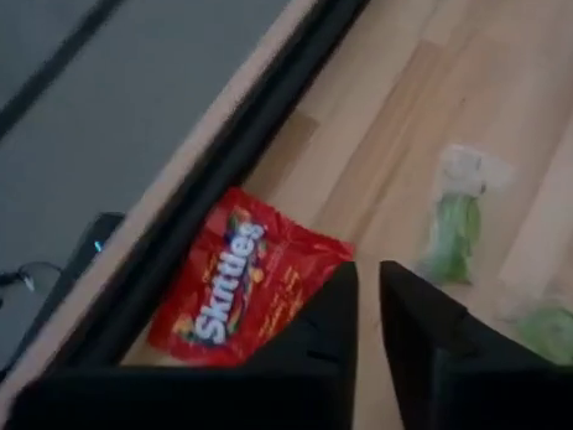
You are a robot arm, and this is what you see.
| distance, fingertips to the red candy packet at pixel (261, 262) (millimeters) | 87 |
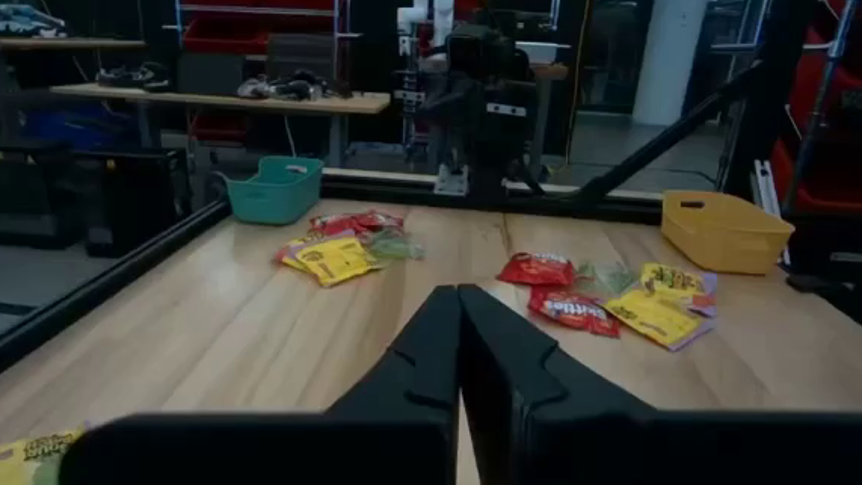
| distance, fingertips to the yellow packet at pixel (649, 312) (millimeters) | 425 |
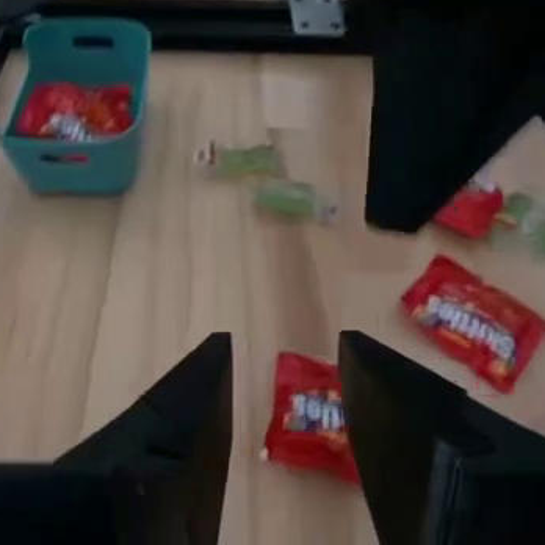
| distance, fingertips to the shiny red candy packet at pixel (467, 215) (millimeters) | 304 |
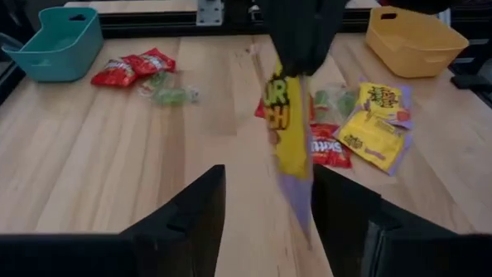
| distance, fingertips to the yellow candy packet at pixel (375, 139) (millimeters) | 283 |
